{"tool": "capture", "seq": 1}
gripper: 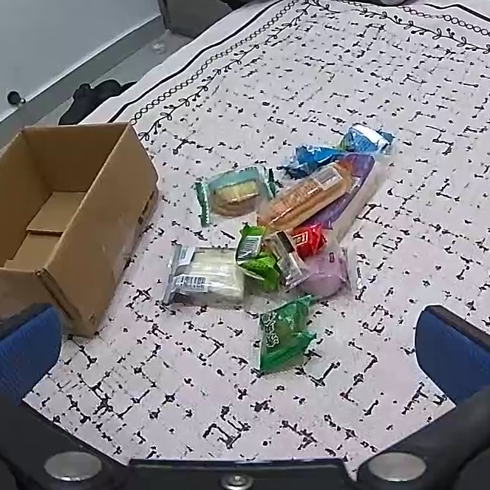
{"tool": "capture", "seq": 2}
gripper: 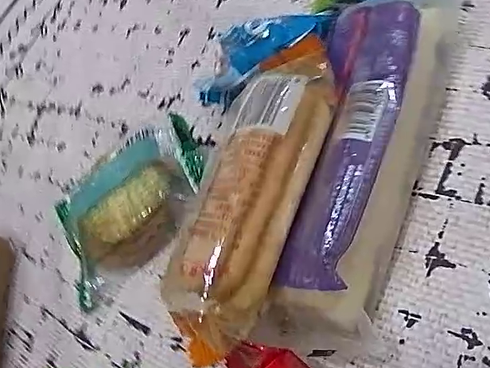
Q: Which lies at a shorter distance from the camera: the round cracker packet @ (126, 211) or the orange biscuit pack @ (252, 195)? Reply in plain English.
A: The orange biscuit pack is closer to the camera.
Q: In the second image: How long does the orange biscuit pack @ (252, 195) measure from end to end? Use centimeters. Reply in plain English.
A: 10.3 cm, roughly.
